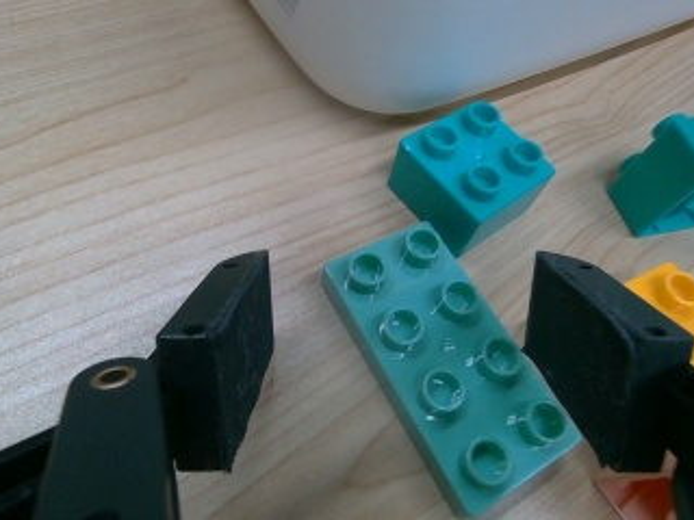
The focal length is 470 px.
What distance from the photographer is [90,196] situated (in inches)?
5.03

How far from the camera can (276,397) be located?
0.355ft

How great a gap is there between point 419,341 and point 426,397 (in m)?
0.01

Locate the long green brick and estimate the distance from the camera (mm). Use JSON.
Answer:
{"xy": [450, 375], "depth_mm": 100}

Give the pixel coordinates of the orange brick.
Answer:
[690,319]

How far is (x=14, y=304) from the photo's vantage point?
11.1cm

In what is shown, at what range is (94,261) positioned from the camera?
4.68 inches

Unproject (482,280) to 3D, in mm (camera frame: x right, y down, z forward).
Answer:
(38, 6, 130)

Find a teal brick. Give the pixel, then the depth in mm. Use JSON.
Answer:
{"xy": [471, 176], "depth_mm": 117}

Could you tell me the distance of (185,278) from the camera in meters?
0.12

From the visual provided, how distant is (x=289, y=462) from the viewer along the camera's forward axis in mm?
102

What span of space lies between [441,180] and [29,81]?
12.8 cm

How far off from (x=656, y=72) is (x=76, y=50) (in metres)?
0.22

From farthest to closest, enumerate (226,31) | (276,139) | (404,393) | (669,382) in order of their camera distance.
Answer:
(226,31) > (276,139) > (404,393) > (669,382)

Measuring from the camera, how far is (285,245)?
0.13m

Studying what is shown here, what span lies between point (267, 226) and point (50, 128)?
7.0 cm

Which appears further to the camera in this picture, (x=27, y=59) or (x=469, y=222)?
(x=27, y=59)

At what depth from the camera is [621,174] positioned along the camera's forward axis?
145mm

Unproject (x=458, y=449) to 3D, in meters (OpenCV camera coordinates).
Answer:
(0.023, 0.039, 0.097)

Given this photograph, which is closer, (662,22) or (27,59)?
(27,59)
